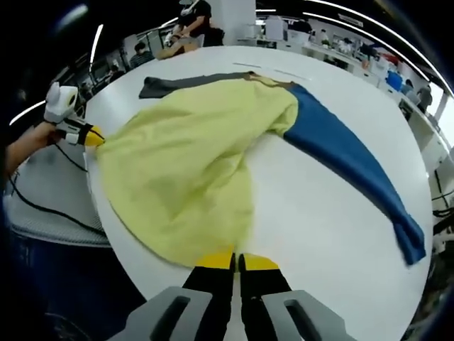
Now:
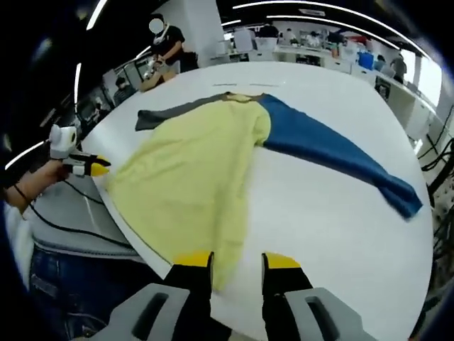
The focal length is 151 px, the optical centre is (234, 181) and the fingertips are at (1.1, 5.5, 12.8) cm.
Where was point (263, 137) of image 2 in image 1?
[285, 127]
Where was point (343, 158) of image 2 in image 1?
[366, 177]
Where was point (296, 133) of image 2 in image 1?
[323, 134]
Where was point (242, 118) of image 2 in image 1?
[266, 103]
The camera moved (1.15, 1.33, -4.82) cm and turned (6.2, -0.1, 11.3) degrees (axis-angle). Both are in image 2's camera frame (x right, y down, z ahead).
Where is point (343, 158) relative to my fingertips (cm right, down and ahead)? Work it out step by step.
In image 1: (366, 177)
Lens distortion: too large to triangulate
Estimated depth ≈ 17.2 cm
Right of the camera ≈ 15.6 cm
Down from the camera ≈ -3.3 cm
Offset = (right, down, depth) - fingertips = (15.6, -3.3, 17.2) - (1.1, 5.5, 12.8) = (14.5, -8.8, 4.4) cm
If I closed now, would that point be between the fingertips? no
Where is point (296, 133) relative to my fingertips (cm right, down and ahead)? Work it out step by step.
In image 1: (323, 134)
Lens distortion: too large to triangulate
Estimated depth ≈ 24.2 cm
Right of the camera ≈ 11.1 cm
Down from the camera ≈ -8.5 cm
Offset = (right, down, depth) - fingertips = (11.1, -8.5, 24.2) - (1.1, 5.5, 12.8) = (10.0, -14.0, 11.4) cm
If I closed now, would that point be between the fingertips? no
